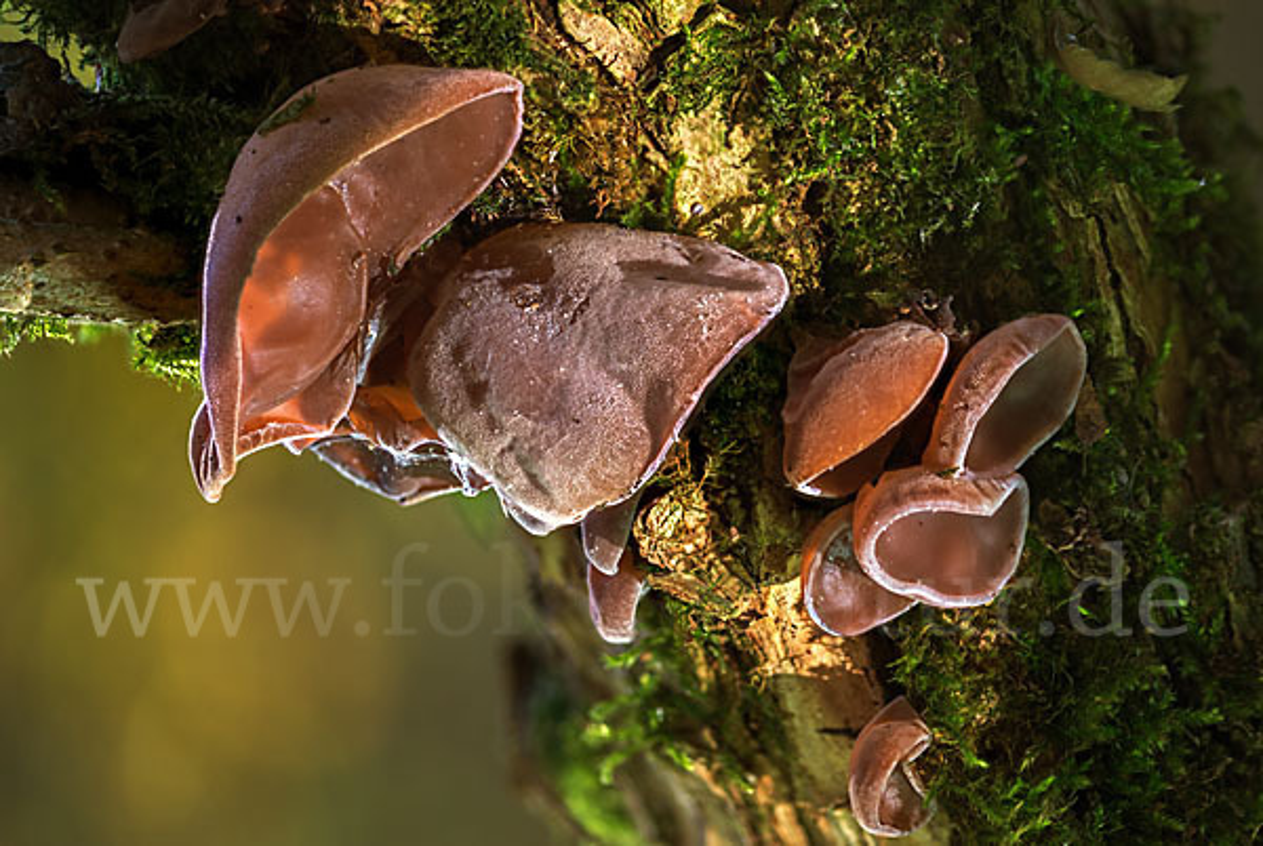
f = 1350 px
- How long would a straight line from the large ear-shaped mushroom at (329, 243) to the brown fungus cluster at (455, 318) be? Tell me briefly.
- Looks like 2 cm.
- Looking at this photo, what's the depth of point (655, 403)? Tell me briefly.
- It's 17 cm away.
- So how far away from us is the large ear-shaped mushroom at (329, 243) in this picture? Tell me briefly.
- It's about 17 cm away.
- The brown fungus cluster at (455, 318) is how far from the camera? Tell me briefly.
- I'd estimate 18 cm.
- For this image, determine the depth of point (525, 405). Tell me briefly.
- I'd say 17 cm.
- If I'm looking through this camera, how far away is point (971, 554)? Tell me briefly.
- The camera is 19 cm from point (971, 554).
